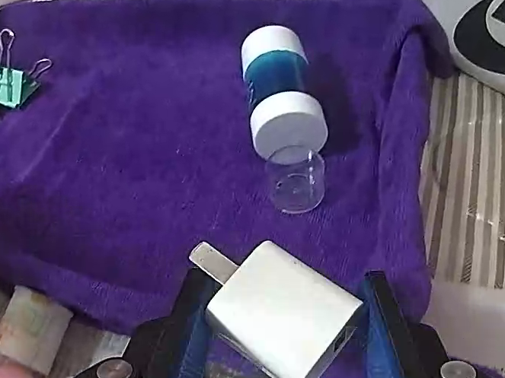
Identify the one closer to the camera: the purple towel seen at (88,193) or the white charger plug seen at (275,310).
The white charger plug

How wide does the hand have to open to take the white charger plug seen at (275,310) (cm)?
Around 2.5 centimeters

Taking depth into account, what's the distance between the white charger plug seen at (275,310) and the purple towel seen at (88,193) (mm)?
Around 168 millimeters

